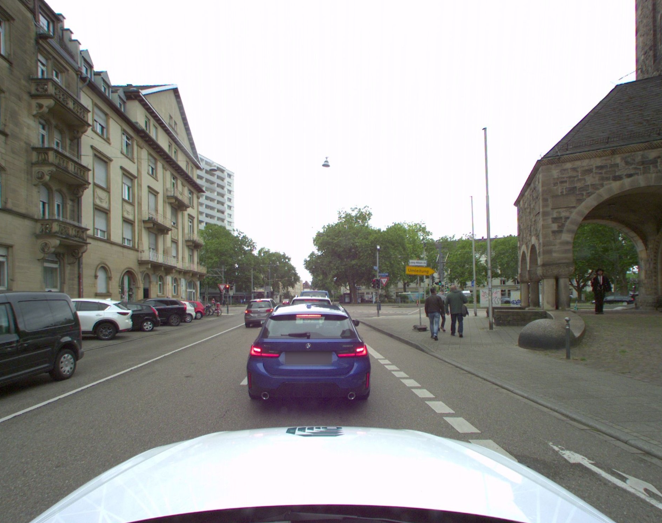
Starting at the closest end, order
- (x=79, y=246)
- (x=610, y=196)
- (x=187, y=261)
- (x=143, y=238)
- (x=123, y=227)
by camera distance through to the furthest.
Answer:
1. (x=610, y=196)
2. (x=79, y=246)
3. (x=123, y=227)
4. (x=143, y=238)
5. (x=187, y=261)

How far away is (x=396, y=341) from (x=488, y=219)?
599 cm

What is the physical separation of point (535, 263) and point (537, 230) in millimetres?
2543

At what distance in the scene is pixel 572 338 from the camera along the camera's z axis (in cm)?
892

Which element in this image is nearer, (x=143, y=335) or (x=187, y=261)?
(x=143, y=335)

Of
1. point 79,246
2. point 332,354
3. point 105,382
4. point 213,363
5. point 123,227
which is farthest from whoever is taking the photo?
point 123,227

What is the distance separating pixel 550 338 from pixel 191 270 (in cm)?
3596

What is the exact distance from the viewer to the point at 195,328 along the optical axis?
1893 centimetres

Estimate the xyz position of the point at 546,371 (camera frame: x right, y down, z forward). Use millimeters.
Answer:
(4141, 2123, 6718)

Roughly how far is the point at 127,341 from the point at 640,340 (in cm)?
1689

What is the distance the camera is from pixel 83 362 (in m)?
7.03

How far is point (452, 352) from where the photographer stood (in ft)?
30.4

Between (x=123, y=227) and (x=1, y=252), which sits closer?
(x=1, y=252)

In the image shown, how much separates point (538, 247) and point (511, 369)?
34.1 ft

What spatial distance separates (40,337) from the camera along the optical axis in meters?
5.88

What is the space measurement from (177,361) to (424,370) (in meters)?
6.00

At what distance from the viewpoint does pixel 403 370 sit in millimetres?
7152

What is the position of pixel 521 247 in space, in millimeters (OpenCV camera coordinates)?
(10610, -671, 20224)

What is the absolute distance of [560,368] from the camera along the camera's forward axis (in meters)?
6.94

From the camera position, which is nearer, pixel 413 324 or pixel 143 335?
pixel 143 335

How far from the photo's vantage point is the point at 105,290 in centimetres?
2307

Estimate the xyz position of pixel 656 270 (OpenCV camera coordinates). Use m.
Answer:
(15.45, 0.55, 17.45)

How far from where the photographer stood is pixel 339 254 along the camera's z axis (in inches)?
3095
